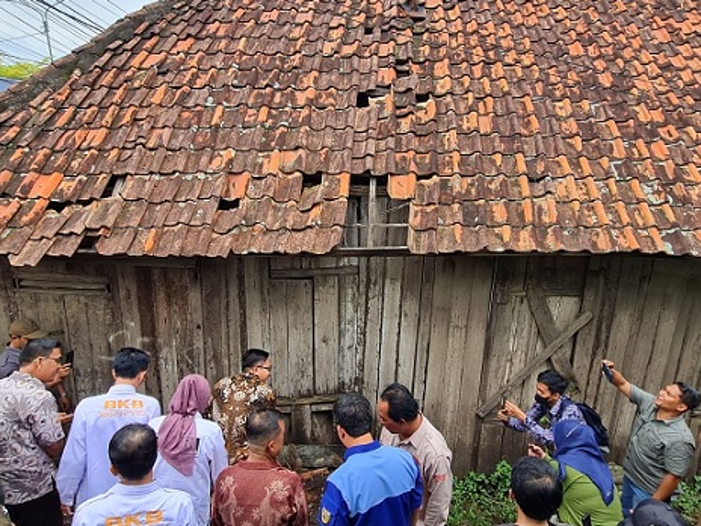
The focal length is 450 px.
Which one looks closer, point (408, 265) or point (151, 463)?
point (151, 463)

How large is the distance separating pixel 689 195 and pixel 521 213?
1.78 m

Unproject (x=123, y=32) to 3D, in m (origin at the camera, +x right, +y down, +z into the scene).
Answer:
(-2.92, -2.96, 5.89)

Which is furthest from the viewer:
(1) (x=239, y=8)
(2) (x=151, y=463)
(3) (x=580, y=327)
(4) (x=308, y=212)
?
(1) (x=239, y=8)

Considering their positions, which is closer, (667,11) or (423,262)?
(423,262)

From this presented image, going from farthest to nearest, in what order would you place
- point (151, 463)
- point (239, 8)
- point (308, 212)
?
point (239, 8)
point (308, 212)
point (151, 463)

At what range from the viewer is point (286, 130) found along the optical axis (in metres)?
4.85

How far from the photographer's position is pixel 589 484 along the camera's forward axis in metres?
3.08

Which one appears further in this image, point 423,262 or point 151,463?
point 423,262

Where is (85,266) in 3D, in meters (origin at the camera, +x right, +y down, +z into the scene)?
(-2.75, 0.04, 4.73)

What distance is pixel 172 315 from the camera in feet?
15.9

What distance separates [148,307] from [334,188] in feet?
7.76

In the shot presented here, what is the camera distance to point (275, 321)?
16.0ft

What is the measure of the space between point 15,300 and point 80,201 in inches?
57.9

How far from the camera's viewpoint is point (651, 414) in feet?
13.2

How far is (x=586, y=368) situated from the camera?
5.11 metres

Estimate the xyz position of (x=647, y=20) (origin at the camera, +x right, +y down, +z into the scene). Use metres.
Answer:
(4.48, -3.66, 6.81)

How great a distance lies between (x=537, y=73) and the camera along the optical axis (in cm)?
564

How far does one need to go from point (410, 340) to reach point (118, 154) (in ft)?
11.8

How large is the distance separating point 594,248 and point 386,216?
6.31 ft

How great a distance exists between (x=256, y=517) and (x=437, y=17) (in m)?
6.43

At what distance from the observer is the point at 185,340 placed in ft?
16.2

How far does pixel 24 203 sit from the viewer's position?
14.1ft
